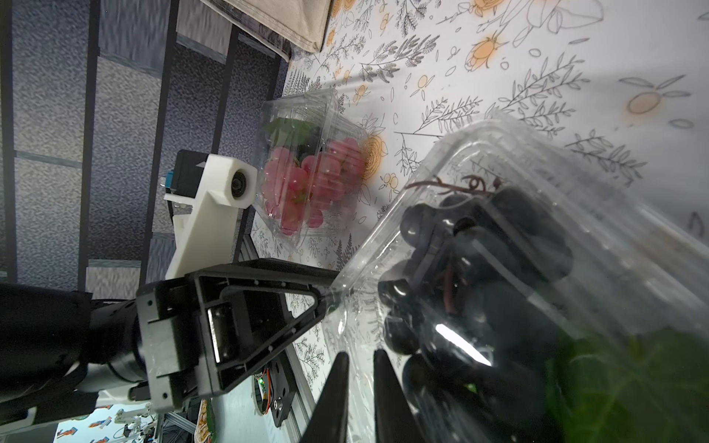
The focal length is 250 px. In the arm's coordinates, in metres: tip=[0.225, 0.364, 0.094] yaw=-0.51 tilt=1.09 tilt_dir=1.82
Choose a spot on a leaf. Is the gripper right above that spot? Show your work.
Leaf: at (631, 80)
Spot straight below the gripper: (403, 355)
Gap right in the picture: about 0.081 m
Gap up in the picture: about 0.107 m
Picture right, in the arm's axes = (cos(yaw), sin(yaw)) = (cos(-0.51), sin(-0.51)) = (0.873, -0.488)
Picture up, in the arm's axes = (-sin(yaw), cos(yaw)) = (0.488, 0.873)
Move = gap right * picture right + gap up * picture up = 0.081 * (0.873, -0.488) + 0.107 * (0.488, 0.873) = (0.123, 0.054) m
New position = tip + move = (0.225, 0.364) + (0.123, 0.054) = (0.348, 0.418) m
Distance to move = sqrt(0.123^2 + 0.054^2) = 0.134 m
Lined up (within 0.02 m)? 0.134 >= 0.02, so no
